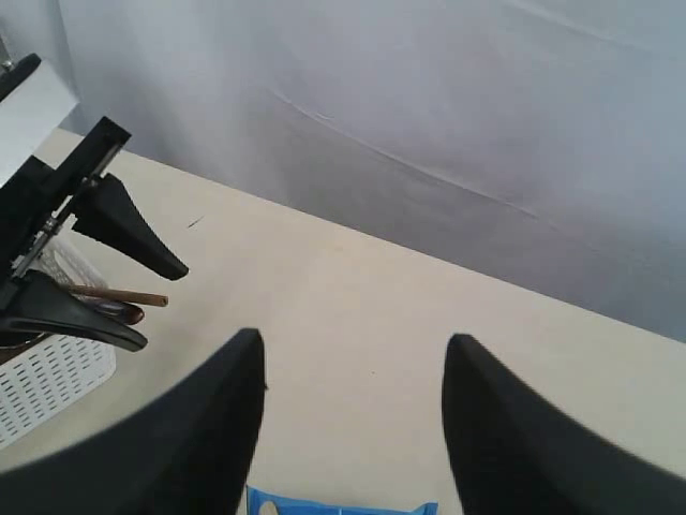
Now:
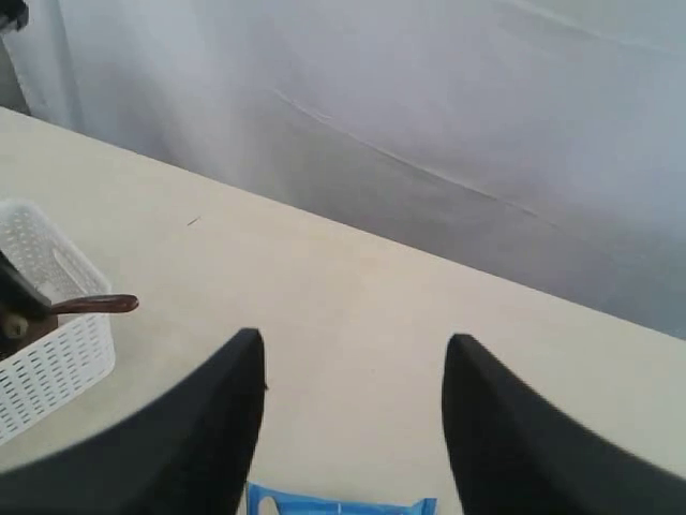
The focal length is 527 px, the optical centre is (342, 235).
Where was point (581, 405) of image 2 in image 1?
[581, 408]
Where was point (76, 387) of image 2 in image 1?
[77, 391]
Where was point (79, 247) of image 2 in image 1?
[80, 249]
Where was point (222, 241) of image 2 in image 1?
[222, 244]
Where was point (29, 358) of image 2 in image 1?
[30, 362]
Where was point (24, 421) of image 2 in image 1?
[24, 424]
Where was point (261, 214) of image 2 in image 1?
[261, 216]
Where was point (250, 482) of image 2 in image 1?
[250, 486]
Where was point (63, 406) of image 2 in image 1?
[64, 409]
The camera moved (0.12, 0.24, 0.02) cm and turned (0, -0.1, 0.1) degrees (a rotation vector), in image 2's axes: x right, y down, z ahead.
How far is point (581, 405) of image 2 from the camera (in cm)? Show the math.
In image 1: (581, 408)
Lens distortion: small
Without the rotation = (581, 408) rotated by (0, 0.1, -0.1) degrees = (582, 408)
Parallax in y = 408 - 405 = 3 px, too small to triangulate
Estimated depth: about 45.8 cm
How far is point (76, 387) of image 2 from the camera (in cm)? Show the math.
In image 1: (77, 391)
Lens distortion: small
Without the rotation = (77, 391) rotated by (0, 0.1, -0.1) degrees = (78, 391)
Parallax in y = 391 - 387 = 4 px, too small to triangulate
Estimated depth: about 40.5 cm
